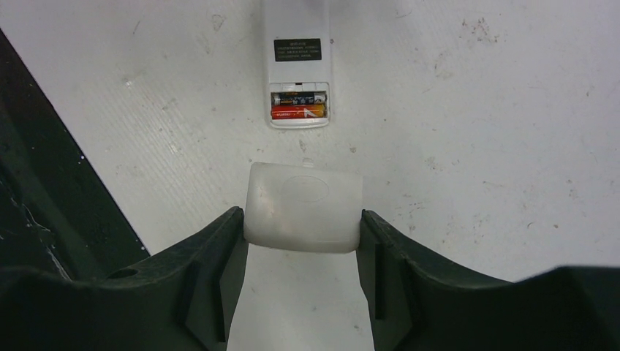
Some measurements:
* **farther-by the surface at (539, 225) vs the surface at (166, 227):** 0.044 metres.
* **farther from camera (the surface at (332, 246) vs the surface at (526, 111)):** The surface at (526, 111).
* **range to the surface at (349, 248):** 0.131 metres.
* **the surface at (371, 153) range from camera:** 0.281 metres.
